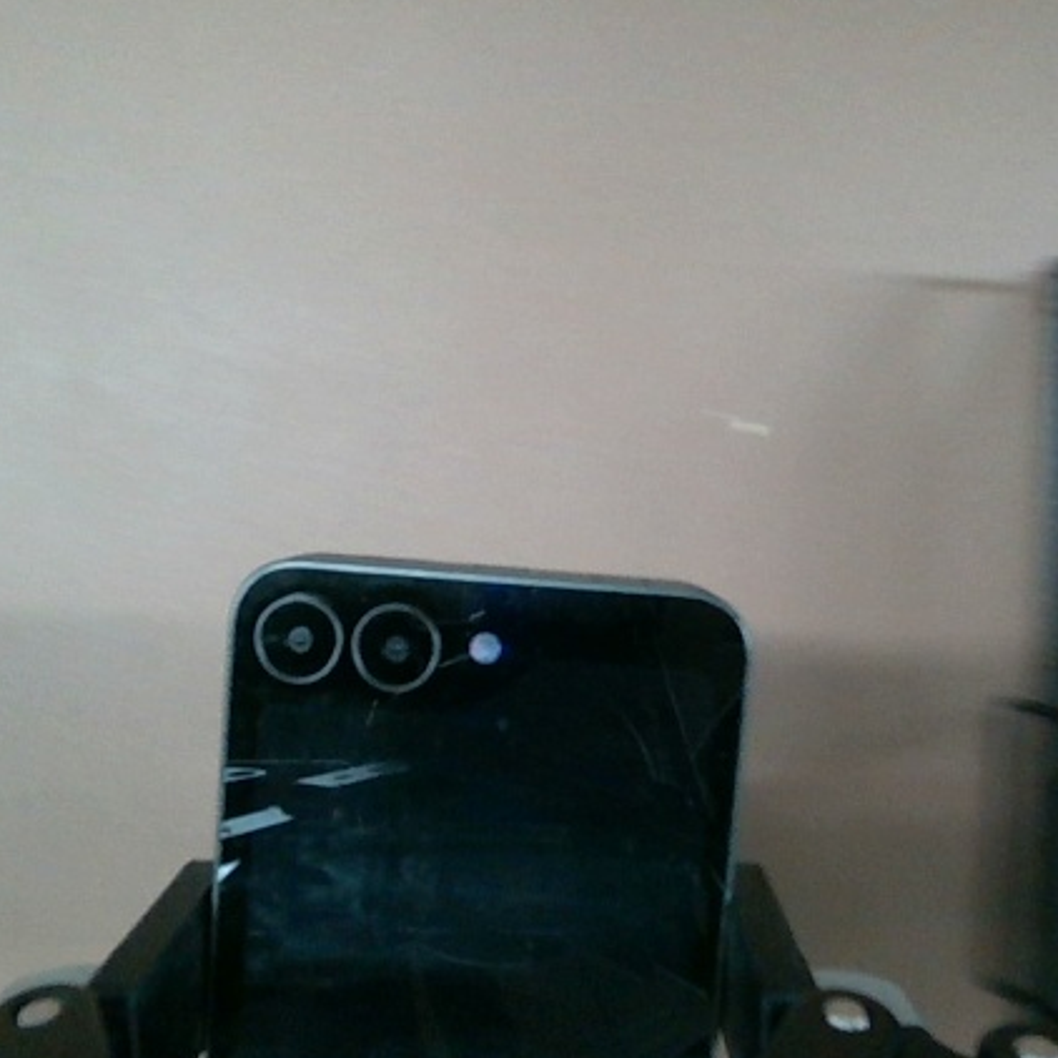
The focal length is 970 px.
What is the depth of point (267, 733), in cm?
14.0
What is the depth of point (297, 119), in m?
0.272
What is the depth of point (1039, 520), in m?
0.295
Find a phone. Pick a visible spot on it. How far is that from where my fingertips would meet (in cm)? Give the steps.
Where the fingertips would meet: at (481, 901), depth ≈ 16.4 cm
Phone: at (480, 763), depth ≈ 14.0 cm
Forward = object depth − fingertip depth = 14.0 − 16.4 = -2.4 cm
Right of the fingertips ≈ 0.1 cm
Down from the fingertips ≈ -2.9 cm
Total distance = √(forward² + right² + down²) = √((-2.4)² + 0.1² + (-2.9)²) = 3.8 cm
